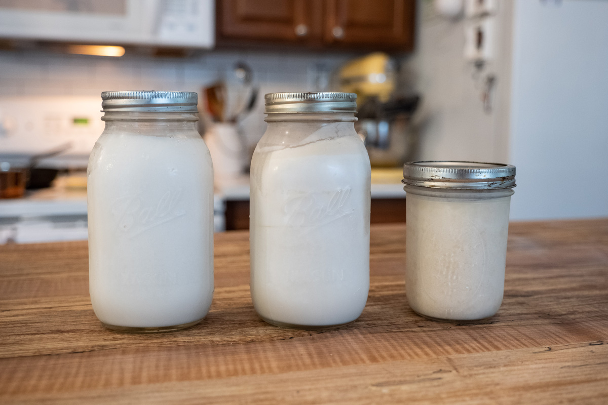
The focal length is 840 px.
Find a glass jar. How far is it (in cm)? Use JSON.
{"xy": [151, 213], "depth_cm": 61.0}
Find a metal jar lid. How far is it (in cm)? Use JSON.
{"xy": [459, 175], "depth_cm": 63.2}
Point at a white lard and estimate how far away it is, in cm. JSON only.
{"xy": [310, 226], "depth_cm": 62.2}
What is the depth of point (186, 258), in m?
0.627
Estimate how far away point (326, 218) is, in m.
0.623
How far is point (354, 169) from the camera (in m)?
0.630
